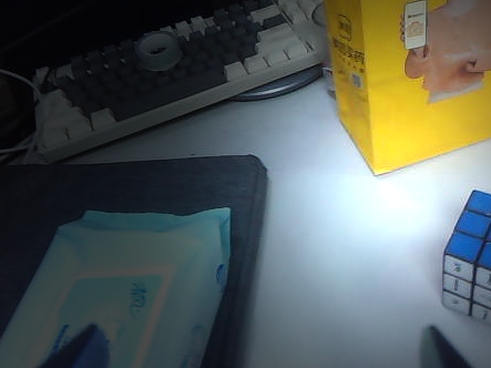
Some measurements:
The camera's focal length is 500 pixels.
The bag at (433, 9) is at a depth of 36 cm.
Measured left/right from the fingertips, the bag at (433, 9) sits 10 cm to the right.
